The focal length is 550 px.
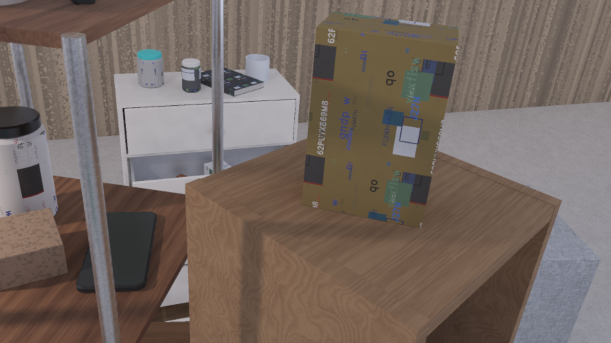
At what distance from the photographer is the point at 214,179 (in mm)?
489

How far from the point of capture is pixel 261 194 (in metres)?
0.472

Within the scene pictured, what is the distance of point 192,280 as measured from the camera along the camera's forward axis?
20.53 inches

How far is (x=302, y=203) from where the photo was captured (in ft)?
1.506

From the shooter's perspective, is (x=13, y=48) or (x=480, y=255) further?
(x=13, y=48)

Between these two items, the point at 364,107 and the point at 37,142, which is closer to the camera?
the point at 364,107

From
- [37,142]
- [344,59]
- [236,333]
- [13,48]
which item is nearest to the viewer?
[344,59]

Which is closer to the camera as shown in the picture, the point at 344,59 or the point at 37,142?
the point at 344,59

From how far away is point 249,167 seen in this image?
513mm

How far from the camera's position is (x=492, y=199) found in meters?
0.493

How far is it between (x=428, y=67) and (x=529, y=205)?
0.614 ft

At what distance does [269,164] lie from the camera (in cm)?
52.2

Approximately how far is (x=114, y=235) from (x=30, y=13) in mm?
341

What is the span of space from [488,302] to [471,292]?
0.640ft

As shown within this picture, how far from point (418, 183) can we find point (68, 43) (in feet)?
0.875

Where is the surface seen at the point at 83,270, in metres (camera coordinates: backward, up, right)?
(-0.610, -0.110, -0.248)

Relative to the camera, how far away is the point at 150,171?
1.918 m

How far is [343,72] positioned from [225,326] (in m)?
0.261

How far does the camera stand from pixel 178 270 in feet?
2.103

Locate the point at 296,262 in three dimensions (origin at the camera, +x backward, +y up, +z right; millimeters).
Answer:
(-402, -67, -7)

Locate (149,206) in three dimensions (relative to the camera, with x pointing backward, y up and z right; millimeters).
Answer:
(-751, -47, -215)

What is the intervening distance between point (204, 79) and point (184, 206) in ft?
3.807

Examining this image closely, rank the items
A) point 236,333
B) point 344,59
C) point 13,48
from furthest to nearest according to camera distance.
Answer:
point 13,48
point 236,333
point 344,59
